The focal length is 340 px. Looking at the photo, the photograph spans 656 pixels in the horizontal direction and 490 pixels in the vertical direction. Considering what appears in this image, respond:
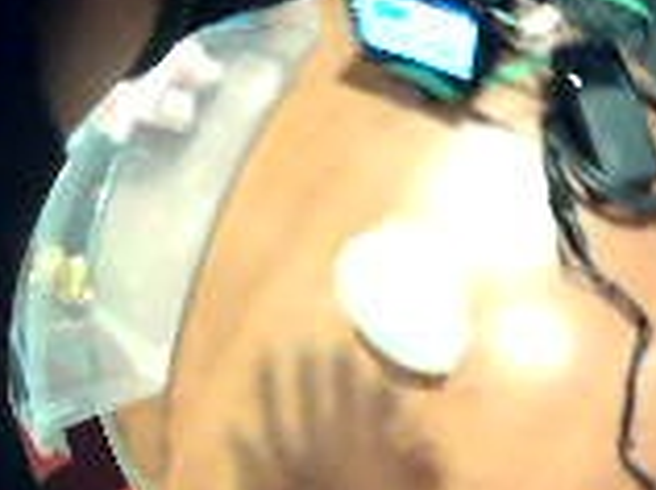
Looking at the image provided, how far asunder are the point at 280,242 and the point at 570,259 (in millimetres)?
248

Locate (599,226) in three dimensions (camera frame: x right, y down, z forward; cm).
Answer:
(21.7, -2.0, 21.4)

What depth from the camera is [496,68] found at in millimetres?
273

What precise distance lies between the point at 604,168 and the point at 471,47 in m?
0.144

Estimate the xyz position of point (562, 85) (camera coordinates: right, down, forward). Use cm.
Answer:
(18.5, -14.8, 22.4)

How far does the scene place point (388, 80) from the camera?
0.312m

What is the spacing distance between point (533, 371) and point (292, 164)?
0.277 metres

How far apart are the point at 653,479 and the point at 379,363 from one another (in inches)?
10.49

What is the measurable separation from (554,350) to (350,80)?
1.030ft

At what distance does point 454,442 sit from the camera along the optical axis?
223 millimetres

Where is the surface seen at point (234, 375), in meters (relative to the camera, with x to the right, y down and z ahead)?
(-0.094, 0.111, 0.300)

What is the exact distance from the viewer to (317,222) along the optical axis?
0.985 feet

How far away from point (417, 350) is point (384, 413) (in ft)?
0.313

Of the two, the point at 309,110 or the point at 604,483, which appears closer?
the point at 604,483

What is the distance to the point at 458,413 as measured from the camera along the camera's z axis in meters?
0.227

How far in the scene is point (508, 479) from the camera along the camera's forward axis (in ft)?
0.656

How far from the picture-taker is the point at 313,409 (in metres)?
0.268

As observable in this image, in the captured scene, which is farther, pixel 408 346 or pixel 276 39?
pixel 276 39

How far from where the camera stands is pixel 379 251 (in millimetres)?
207

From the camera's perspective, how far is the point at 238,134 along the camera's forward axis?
0.326 metres

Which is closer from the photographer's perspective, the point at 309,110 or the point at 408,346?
the point at 408,346
